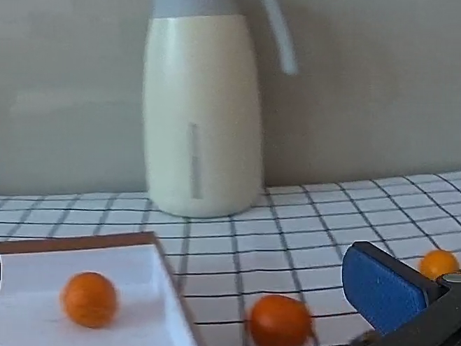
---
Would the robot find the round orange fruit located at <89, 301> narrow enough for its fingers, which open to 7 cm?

yep

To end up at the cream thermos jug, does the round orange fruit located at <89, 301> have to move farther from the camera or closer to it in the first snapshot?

farther

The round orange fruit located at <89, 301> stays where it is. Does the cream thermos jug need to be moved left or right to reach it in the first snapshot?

left

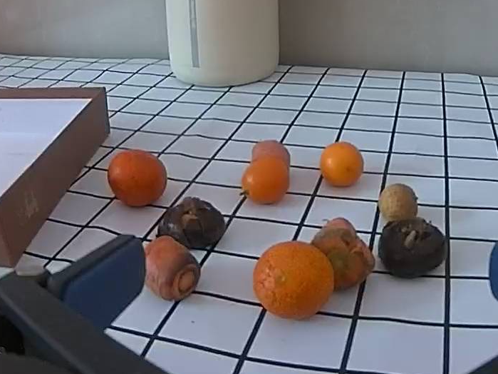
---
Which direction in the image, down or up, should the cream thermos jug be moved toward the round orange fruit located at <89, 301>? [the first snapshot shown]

down

